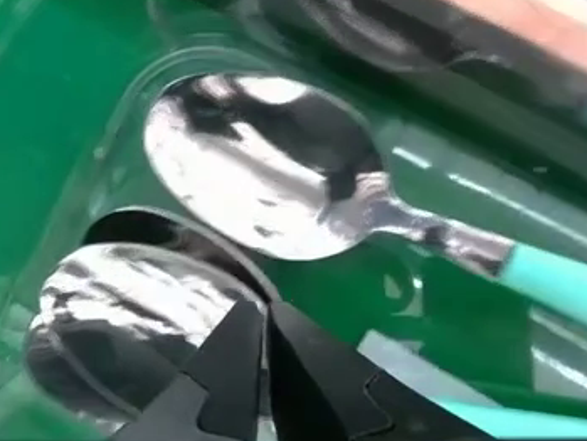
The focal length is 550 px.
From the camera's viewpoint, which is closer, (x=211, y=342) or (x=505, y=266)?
(x=211, y=342)

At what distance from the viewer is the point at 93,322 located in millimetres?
110

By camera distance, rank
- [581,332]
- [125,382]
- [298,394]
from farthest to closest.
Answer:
[581,332], [125,382], [298,394]

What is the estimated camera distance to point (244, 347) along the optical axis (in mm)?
82

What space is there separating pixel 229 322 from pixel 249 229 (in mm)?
26

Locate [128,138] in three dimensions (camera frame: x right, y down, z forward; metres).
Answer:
(-0.044, -0.022, 0.143)

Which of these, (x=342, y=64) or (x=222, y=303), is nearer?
(x=222, y=303)

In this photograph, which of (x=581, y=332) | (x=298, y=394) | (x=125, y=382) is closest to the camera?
(x=298, y=394)

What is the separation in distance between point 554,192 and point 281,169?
63 mm

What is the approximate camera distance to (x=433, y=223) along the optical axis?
11.9 cm

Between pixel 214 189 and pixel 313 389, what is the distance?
2.07 inches

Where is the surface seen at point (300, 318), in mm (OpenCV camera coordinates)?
(1, 17, 97)

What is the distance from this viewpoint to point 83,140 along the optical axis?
0.472 ft

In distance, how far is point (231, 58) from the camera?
0.465 ft

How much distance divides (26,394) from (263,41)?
0.117 metres

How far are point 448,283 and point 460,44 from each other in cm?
5.3

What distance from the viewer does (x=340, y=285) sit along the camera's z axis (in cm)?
13.1

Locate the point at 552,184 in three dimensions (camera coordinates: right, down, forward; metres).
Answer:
(0.058, -0.008, 0.132)

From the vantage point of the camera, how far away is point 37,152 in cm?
14.4

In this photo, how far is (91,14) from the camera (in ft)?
0.470

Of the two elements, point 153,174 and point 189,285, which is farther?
point 153,174

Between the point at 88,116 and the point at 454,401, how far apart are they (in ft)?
0.377

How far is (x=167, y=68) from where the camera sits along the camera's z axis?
0.143 m
